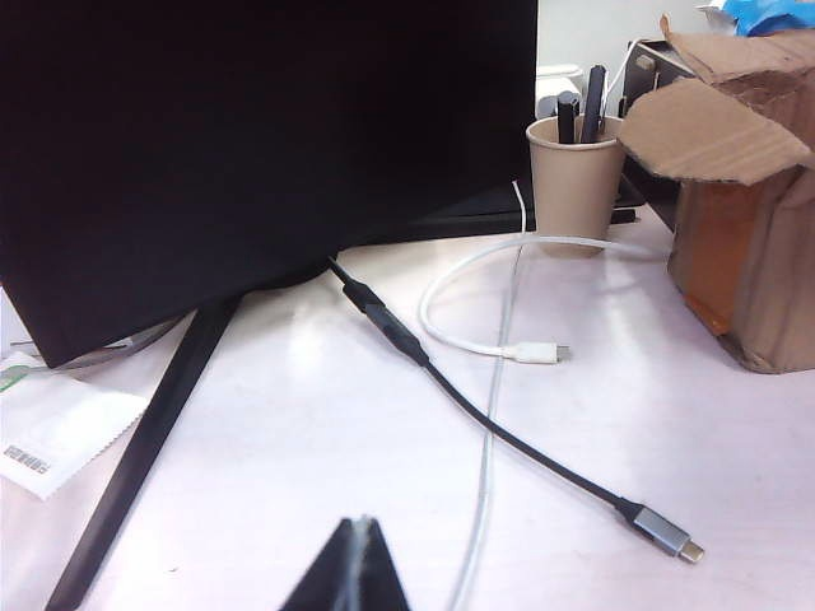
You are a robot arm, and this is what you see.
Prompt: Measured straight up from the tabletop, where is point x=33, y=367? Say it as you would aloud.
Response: Zero inches.

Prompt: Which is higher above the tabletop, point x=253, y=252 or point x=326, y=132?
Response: Point x=326, y=132.

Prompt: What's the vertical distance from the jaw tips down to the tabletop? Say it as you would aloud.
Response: Six inches.

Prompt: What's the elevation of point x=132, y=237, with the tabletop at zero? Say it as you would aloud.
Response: Four inches.

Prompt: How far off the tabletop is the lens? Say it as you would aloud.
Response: Nine inches.

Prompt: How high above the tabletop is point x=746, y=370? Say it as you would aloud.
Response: Zero inches.

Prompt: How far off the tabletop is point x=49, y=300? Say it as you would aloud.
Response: Three inches.

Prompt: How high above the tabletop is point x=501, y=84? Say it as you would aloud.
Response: Five inches.

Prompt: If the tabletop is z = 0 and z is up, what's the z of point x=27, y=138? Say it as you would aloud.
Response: Six inches.

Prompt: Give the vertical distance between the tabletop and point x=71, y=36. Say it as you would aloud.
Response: Eight inches.

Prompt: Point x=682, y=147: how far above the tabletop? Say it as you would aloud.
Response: Five inches.

